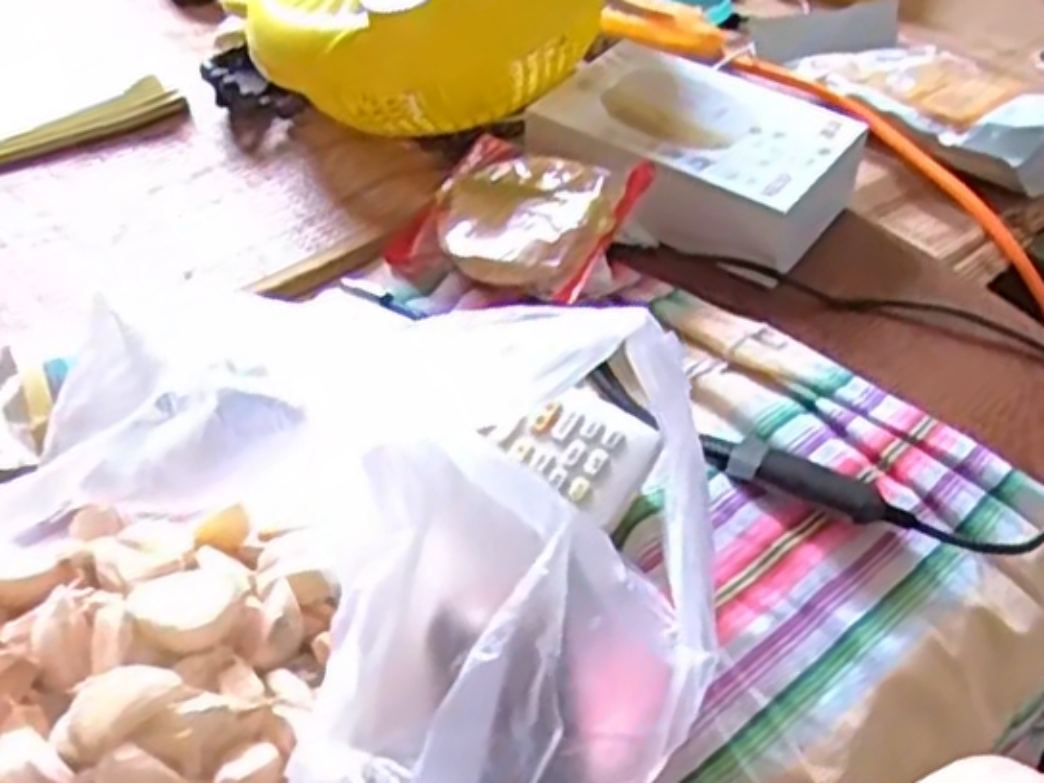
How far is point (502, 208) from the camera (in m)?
0.51
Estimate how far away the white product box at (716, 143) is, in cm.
56.0
